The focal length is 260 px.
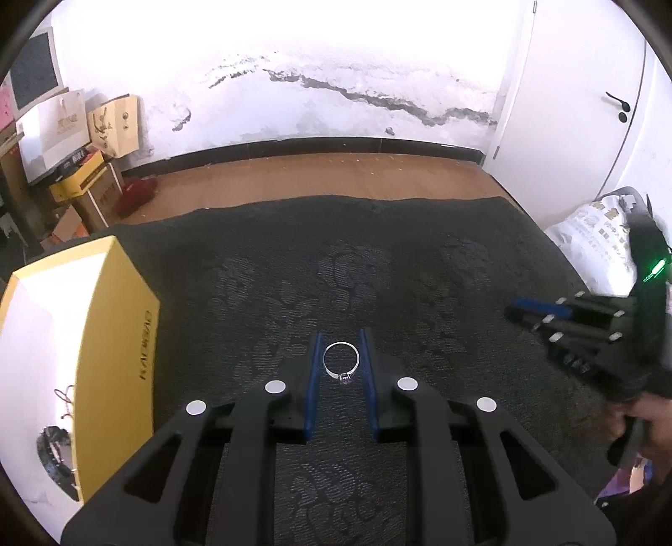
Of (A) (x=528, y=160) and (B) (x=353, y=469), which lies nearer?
(B) (x=353, y=469)

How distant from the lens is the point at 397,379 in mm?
82

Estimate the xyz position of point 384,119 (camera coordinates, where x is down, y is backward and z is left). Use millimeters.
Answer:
(-915, -1330, -284)

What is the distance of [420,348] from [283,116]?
55.43 inches

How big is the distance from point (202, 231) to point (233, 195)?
0.923 m

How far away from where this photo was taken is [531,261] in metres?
0.341

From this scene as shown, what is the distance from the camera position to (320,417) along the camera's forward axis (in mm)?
196

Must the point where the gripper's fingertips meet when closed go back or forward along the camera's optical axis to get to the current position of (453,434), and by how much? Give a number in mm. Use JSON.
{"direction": "back", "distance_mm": 68}

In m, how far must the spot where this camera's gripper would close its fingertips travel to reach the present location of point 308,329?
0.124

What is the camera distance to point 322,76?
1077 millimetres

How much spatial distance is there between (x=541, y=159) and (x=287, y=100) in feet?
4.873

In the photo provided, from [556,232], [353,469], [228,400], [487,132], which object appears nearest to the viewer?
[353,469]

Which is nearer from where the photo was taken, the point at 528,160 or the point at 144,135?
the point at 144,135

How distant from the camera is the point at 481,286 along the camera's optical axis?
11.79 inches

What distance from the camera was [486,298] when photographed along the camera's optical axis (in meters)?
0.287

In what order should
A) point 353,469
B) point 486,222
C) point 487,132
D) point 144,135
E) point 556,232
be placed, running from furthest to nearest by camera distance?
point 487,132 → point 144,135 → point 556,232 → point 486,222 → point 353,469

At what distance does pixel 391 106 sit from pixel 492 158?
0.825m

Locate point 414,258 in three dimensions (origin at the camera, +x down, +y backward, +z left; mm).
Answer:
(-18, -321, -100)

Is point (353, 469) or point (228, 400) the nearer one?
point (353, 469)

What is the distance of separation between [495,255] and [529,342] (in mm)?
145

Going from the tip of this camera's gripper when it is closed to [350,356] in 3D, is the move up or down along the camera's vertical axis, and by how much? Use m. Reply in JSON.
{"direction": "down", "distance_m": 0.045}

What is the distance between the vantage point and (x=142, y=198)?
105.4cm

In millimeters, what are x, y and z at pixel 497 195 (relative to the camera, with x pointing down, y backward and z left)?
(-487, -1359, -1016)

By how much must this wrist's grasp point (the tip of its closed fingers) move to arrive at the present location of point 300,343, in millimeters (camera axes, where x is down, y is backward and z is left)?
(34, -109, 35)

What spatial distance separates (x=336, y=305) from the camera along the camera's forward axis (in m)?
0.269

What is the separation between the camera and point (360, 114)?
128.9 cm

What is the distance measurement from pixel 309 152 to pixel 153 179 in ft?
3.133
